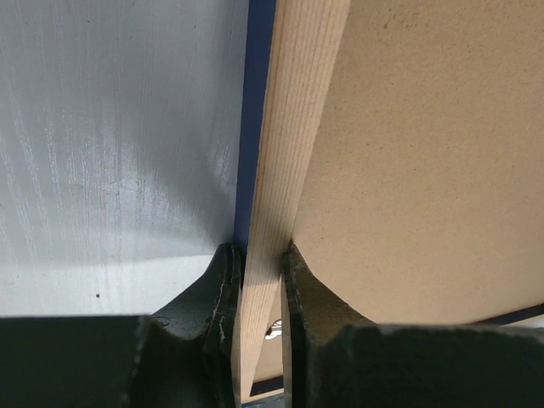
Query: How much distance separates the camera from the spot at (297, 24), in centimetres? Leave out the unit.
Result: 7.5
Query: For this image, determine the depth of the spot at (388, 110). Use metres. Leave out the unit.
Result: 0.107
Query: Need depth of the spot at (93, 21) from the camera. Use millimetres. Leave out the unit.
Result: 70
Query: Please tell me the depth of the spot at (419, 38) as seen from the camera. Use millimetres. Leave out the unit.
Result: 92
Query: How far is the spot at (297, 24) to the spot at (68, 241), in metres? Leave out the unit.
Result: 0.091
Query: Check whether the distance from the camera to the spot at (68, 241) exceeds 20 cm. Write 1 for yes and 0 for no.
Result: 0
